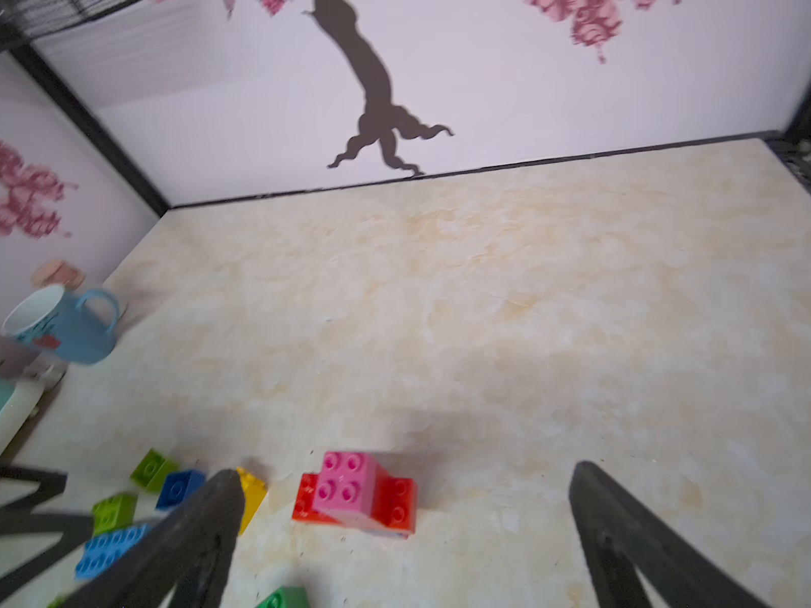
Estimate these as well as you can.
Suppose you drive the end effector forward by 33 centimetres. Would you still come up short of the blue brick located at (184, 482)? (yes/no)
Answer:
No
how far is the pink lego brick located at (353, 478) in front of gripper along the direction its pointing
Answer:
About 8.2 centimetres.
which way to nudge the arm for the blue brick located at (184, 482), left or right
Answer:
Left, that's it.
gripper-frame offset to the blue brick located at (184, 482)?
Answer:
It's 23.2 centimetres to the left, 23.4 centimetres down and 16.9 centimetres forward.
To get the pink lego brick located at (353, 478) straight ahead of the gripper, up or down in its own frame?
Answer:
Move the gripper down.
